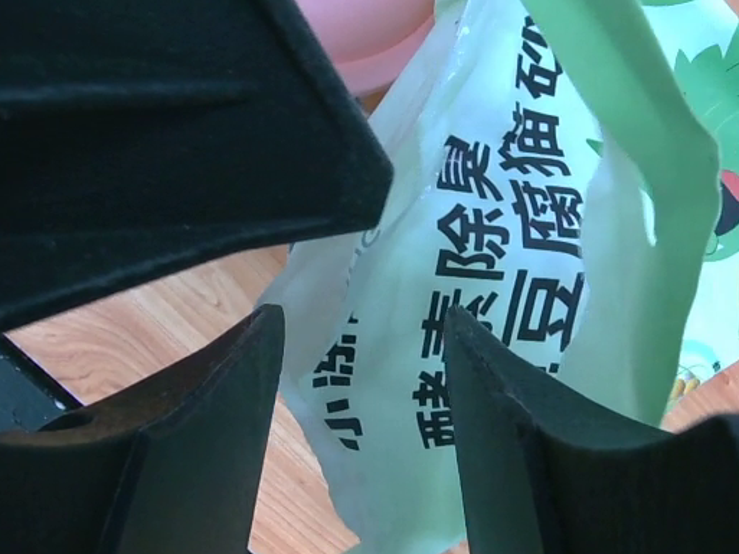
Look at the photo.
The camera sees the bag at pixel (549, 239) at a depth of 17.2 centimeters.
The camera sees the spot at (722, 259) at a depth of 20.1 centimeters.
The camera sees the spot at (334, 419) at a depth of 14.7 centimeters.
